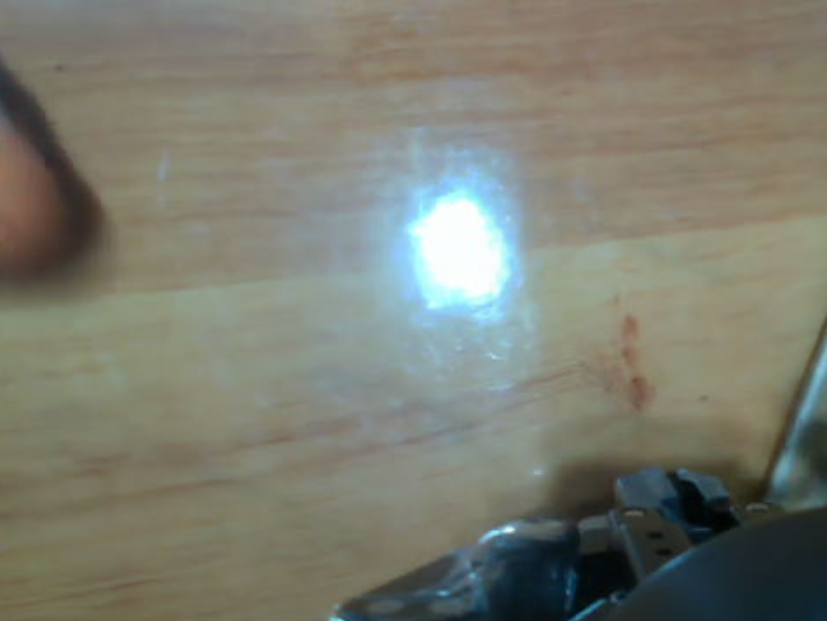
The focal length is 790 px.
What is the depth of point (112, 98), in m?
0.41
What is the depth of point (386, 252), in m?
0.42
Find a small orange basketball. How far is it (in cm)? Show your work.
Pixel: (14, 217)
Opposite edges: (16, 135), (16, 278)
Span in the image = 278 − 135 = 143 px
Real span ≈ 7.4 cm
Depth = focal length × real span / span in the image = 790 × 7.4 / 143 = 40.9 cm
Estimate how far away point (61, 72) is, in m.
0.41
